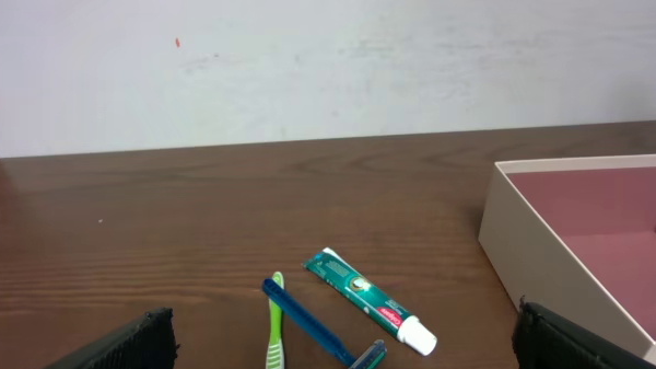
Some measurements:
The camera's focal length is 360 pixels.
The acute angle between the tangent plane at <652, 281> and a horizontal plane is 1°.
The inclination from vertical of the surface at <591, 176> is 0°.
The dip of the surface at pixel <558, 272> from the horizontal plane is 88°.
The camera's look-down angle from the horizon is 30°.
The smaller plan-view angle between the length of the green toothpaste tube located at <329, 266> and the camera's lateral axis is 49°.
